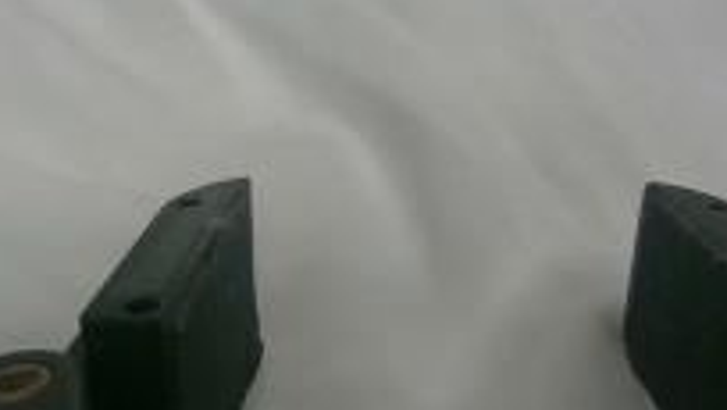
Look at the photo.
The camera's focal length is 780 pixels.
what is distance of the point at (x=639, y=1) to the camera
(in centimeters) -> 17.4cm
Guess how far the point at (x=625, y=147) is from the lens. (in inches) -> 6.1in
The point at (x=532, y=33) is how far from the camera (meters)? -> 0.171m
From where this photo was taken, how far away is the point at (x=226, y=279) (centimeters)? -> 9.2cm
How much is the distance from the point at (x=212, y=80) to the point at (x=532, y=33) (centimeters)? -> 7.2cm
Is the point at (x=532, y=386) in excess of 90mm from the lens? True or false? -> True
